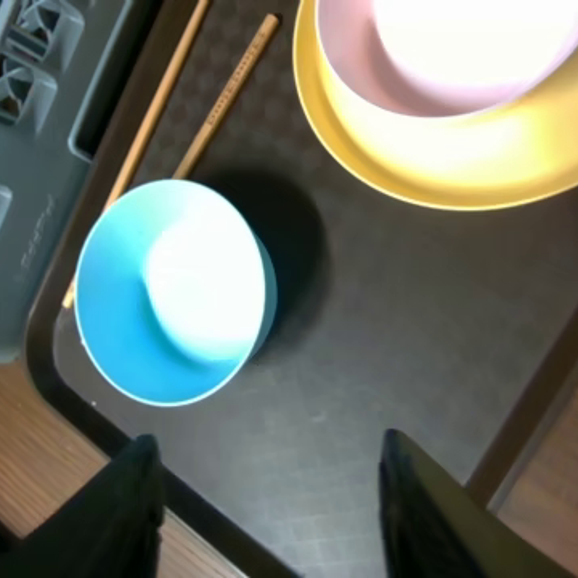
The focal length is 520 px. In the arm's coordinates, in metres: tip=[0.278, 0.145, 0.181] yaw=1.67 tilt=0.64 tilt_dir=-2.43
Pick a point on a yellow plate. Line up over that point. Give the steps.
Yellow plate: at (501, 158)
Where the gripper would land: (407, 381)
Gap right in the picture ≈ 0.048 m
Gap up in the picture ≈ 0.110 m
Picture right, in the arm's axes = (cos(yaw), sin(yaw)) = (cos(1.67), sin(1.67)) = (-0.099, 0.995)
Picture up, in the arm's axes = (-sin(yaw), cos(yaw)) = (-0.995, -0.099)
Move = gap right · picture right + gap up · picture up = 0.048 · (-0.099, 0.995) + 0.110 · (-0.995, -0.099) = (-0.114, 0.037) m
Goal = tip + move = (0.278, 0.145) + (-0.114, 0.037) = (0.164, 0.182) m
Distance to move = √((-0.114)² + 0.037²) = 0.120 m
Already lined up (within 0.02 m)? 0.120 ≥ 0.02, so no
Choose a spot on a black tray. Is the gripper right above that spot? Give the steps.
Black tray: at (448, 307)
Where the gripper would land: (407, 381)
Gap right in the picture ≈ 0.021 m
Gap up in the picture ≈ 0.038 m
Picture right, in the arm's axes = (cos(yaw), sin(yaw)) = (cos(1.67), sin(1.67)) = (-0.099, 0.995)
Picture up, in the arm's axes = (-sin(yaw), cos(yaw)) = (-0.995, -0.099)
Move = gap right · picture right + gap up · picture up = 0.021 · (-0.099, 0.995) + 0.038 · (-0.995, -0.099) = (-0.040, 0.017) m
Goal = tip + move = (0.278, 0.145) + (-0.040, 0.017) = (0.238, 0.162) m
Distance to move = √((-0.040)² + 0.017²) = 0.043 m
Lined up (within 0.02 m)? 0.043 ≥ 0.02, so no
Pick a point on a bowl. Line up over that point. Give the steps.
Bowl: at (174, 270)
Where the gripper would land: (407, 381)
Gap right in the picture ≈ -0.137 m
Gap up in the picture ≈ 0.063 m
Picture right, in the arm's axes = (cos(yaw), sin(yaw)) = (cos(1.67), sin(1.67)) = (-0.099, 0.995)
Picture up, in the arm's axes = (-sin(yaw), cos(yaw)) = (-0.995, -0.099)
Move = gap right · picture right + gap up · picture up = -0.137 · (-0.099, 0.995) + 0.063 · (-0.995, -0.099) = (-0.049, -0.143) m
Goal = tip + move = (0.278, 0.145) + (-0.049, -0.143) = (0.229, 0.002) m
Distance to move = √((-0.049)² + (-0.143)²) = 0.151 m
Already lined up (within 0.02 m)? 0.151 ≥ 0.02, so no
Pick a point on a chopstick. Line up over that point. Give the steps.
Chopstick: at (156, 109)
Where the gripper would land: (407, 381)
Gap right in the picture ≈ -0.152 m
Gap up in the picture ≈ 0.167 m
Picture right, in the arm's axes = (cos(yaw), sin(yaw)) = (cos(1.67), sin(1.67)) = (-0.099, 0.995)
Picture up, in the arm's axes = (-sin(yaw), cos(yaw)) = (-0.995, -0.099)
Move = gap right · picture right + gap up · picture up = -0.152 · (-0.099, 0.995) + 0.167 · (-0.995, -0.099) = (-0.151, -0.168) m
Goal = tip + move = (0.278, 0.145) + (-0.151, -0.168) = (0.127, -0.023) m
Distance to move = √((-0.151)² + (-0.168)²) = 0.226 m
Already lined up (within 0.02 m)? 0.226 ≥ 0.02, so no
